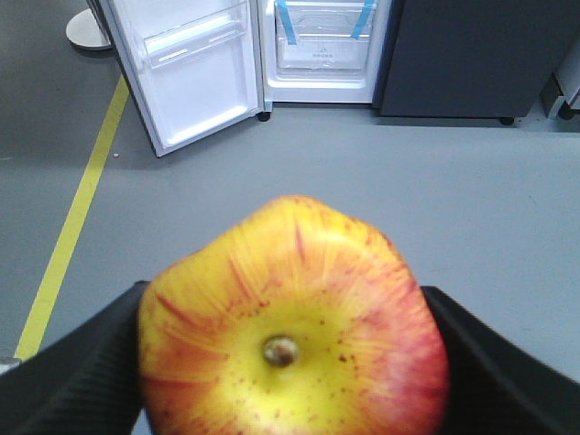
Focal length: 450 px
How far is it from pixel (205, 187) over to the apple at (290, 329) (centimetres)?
That's roughly 130.3 cm.
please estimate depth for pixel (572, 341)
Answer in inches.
The camera is 43.5 in from pixel (572, 341).
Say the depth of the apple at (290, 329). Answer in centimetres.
Its depth is about 9.6 cm.
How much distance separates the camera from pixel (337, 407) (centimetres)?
Depth: 9.2 cm.
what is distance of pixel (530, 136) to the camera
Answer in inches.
It's roughly 57.7 in from the lens.
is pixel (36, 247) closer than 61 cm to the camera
No
